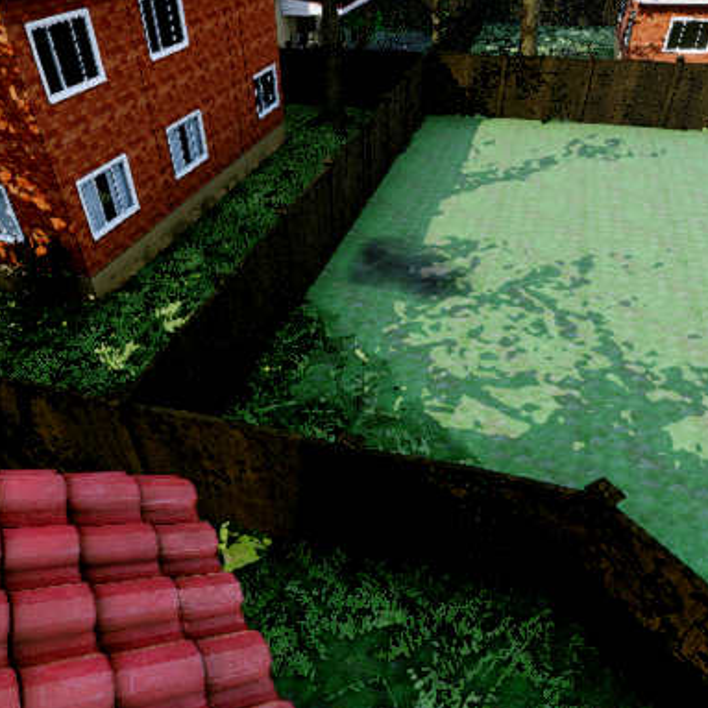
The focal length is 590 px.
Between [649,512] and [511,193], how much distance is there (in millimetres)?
13333

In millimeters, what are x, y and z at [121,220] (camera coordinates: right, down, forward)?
(-5904, -3278, 15287)

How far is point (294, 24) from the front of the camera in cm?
3373

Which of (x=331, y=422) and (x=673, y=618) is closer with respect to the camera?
(x=673, y=618)

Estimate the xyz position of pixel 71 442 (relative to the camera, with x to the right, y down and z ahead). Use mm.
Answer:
(-4442, 1427, 9125)

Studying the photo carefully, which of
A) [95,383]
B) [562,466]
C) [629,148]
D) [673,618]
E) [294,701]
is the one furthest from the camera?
[629,148]

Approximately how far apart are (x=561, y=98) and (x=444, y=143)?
5746 mm

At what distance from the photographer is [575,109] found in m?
26.0

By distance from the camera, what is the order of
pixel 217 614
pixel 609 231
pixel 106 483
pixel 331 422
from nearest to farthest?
pixel 217 614, pixel 106 483, pixel 331 422, pixel 609 231

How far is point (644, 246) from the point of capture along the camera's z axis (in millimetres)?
17018

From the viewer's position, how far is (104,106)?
14286 mm

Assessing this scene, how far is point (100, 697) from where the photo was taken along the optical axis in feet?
10.2

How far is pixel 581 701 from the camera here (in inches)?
278

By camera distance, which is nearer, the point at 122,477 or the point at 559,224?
the point at 122,477

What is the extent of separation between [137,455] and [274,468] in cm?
221

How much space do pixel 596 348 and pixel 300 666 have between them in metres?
9.35

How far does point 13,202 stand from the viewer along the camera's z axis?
13775 millimetres

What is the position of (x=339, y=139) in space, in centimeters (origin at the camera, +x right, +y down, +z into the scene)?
(-63, -855, 2500)

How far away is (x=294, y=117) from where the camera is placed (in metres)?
27.4

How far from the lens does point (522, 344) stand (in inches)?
524

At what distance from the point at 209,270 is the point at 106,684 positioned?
13613mm

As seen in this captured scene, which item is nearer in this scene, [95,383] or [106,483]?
[106,483]

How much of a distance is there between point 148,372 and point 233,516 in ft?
8.44
